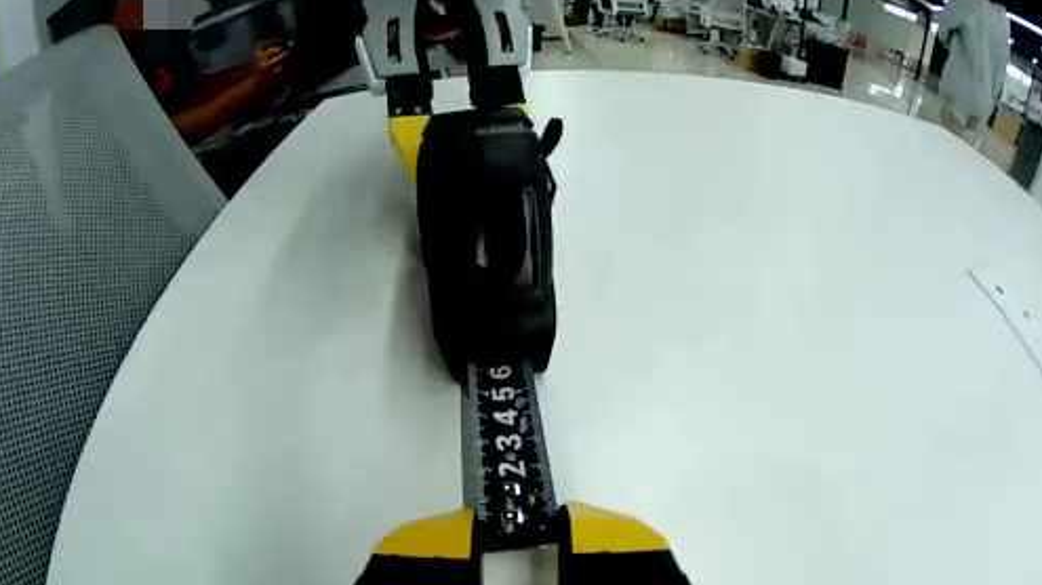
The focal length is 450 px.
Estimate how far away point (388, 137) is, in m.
0.370
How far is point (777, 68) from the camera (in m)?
3.363
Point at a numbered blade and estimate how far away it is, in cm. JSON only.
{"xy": [506, 468], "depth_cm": 12.7}
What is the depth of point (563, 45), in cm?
379.7
